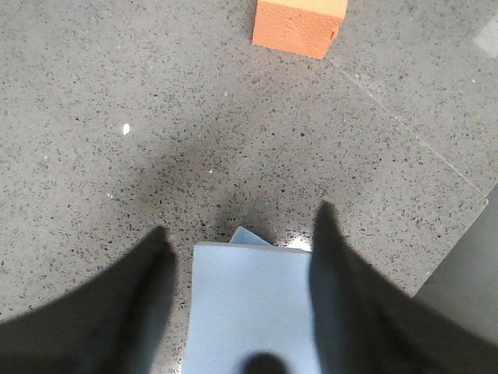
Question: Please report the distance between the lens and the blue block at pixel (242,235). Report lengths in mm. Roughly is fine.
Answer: Approx. 229 mm

